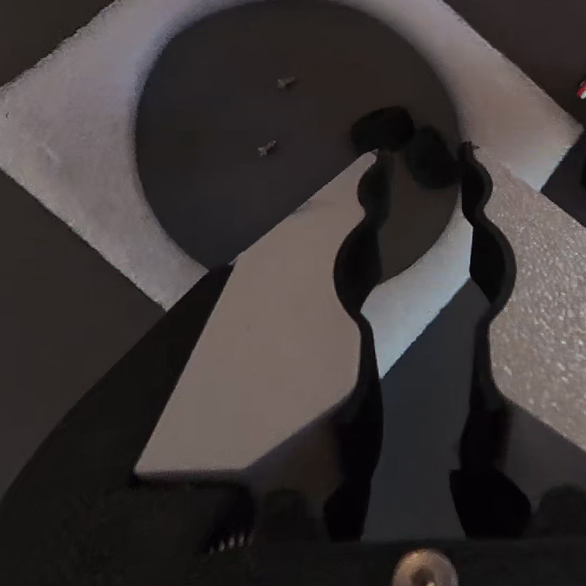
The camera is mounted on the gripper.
What's the camera's distance to the white foam square at (75, 113)?
(A) 157 mm (B) 292 mm (C) 85 mm
-> (A) 157 mm
Please determine whether the spot at pixel (363, 396) is closer to the camera than the spot at pixel (23, 219).
(A) No (B) Yes
-> (B) Yes
what is distance of the spot at pixel (74, 137) to the camera
(A) 497 mm (B) 279 mm (C) 157 mm (D) 883 mm
-> (C) 157 mm
What depth would a depth sensor at the camera report for the spot at pixel (428, 62)?
(A) 40 mm (B) 161 mm (C) 80 mm
-> (B) 161 mm
what's the real distance the white foam square at (75, 113) to the spot at pixel (444, 348)
(A) 63 mm (B) 34 mm (C) 117 mm (D) 218 mm
-> (C) 117 mm
Work out how far the spot at pixel (444, 348) is from the camera's viewpoint.
(A) 318 mm (B) 157 mm (C) 647 mm
-> (B) 157 mm
What distance is there between the spot at pixel (333, 171) and the spot at pixel (23, 219)?
(A) 79 mm (B) 168 mm
-> (A) 79 mm
